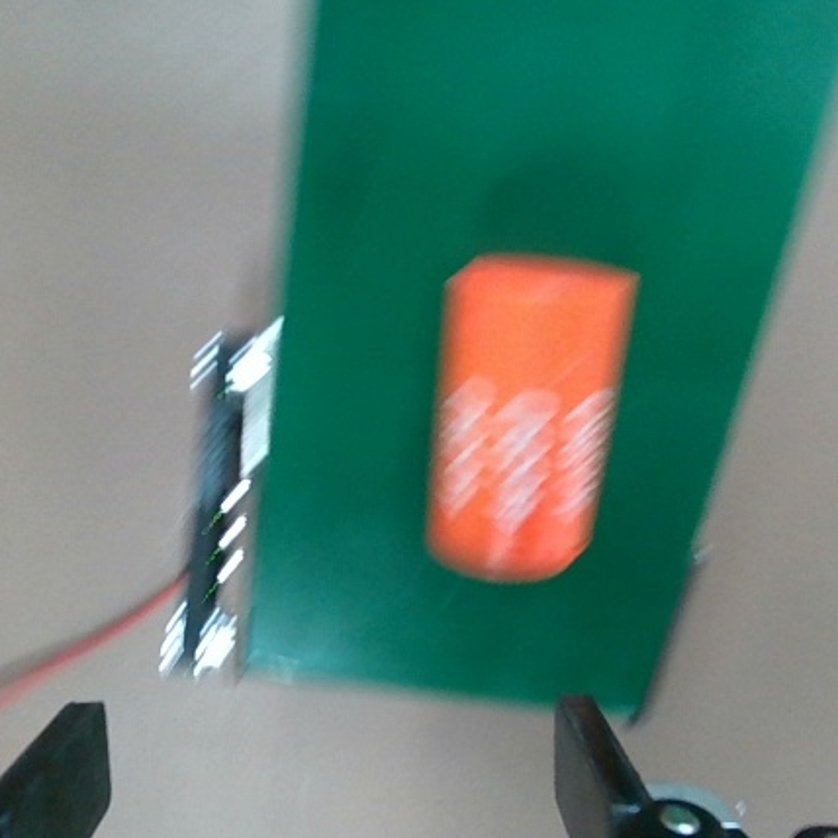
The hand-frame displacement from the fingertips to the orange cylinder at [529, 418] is 4.6 centimetres right, 6.3 centimetres up and 3.0 centimetres forward.
